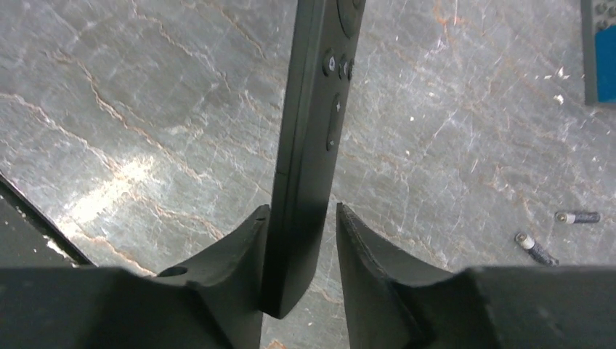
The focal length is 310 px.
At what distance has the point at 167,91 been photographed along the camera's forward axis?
193mm

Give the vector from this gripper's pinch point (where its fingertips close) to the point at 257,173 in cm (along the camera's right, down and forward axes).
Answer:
(-3.0, -1.8, 5.4)

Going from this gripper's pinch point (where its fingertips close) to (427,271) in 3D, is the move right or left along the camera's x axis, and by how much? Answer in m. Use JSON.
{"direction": "right", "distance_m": 0.029}

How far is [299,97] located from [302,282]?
0.230 ft

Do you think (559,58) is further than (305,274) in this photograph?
Yes

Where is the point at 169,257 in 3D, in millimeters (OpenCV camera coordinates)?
(-82, 49, 186)

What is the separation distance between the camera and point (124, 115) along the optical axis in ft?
0.61

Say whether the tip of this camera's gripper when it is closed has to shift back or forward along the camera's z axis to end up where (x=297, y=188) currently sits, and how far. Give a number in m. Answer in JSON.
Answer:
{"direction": "back", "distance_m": 0.049}

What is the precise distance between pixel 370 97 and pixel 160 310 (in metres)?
0.21

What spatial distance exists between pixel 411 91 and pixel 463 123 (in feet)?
0.17

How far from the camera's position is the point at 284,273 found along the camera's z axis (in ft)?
0.34

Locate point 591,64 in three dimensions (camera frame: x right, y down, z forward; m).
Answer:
(0.260, -0.101, 0.284)

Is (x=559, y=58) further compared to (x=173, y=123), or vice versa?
(x=559, y=58)

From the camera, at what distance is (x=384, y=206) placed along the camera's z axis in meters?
0.23

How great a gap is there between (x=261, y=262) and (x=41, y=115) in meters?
0.16

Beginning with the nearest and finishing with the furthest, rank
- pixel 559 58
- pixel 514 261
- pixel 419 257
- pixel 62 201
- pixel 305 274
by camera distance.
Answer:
pixel 305 274, pixel 62 201, pixel 419 257, pixel 514 261, pixel 559 58

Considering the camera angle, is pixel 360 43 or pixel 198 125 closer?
pixel 198 125

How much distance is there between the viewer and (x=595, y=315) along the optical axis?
31 mm

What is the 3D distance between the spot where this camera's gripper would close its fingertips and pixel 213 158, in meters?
0.08

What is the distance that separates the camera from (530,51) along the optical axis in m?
0.27

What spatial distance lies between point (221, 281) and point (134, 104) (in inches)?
6.44

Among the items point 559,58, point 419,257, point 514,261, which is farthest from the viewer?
point 559,58

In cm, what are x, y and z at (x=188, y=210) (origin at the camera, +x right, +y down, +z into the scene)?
(-7.2, 2.2, 19.1)

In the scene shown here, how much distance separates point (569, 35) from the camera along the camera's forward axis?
0.943ft

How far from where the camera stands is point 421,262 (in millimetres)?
83

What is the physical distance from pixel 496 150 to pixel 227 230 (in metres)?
0.22

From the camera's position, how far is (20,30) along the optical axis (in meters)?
0.17
